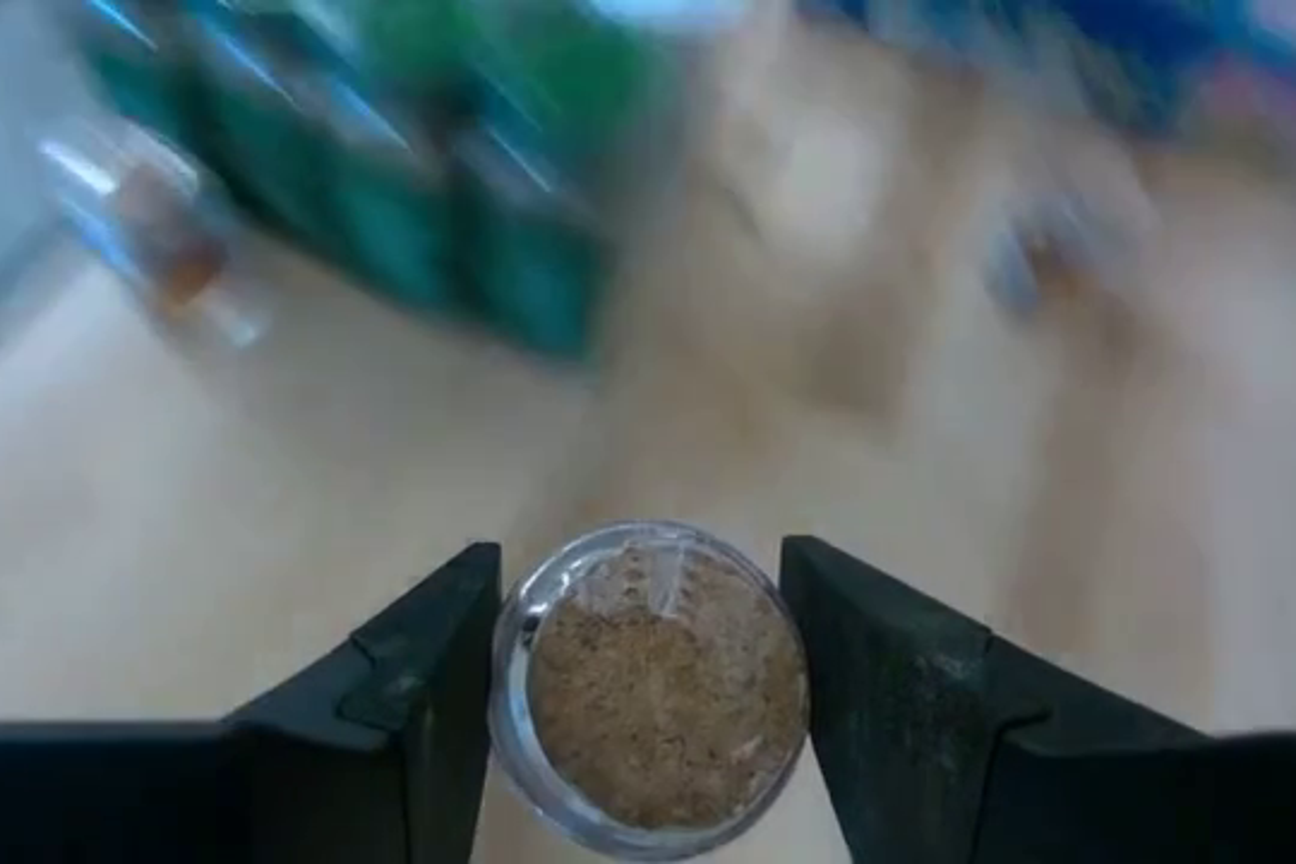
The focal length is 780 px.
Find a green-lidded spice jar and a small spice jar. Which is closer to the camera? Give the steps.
Green-lidded spice jar: at (394, 200), depth ~ 22.0 cm
Small spice jar: at (649, 661), depth ~ 8.0 cm
Depths: 8.0 < 22.0
Answer: small spice jar
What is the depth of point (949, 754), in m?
0.066
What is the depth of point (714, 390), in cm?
30.8
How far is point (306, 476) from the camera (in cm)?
23.8
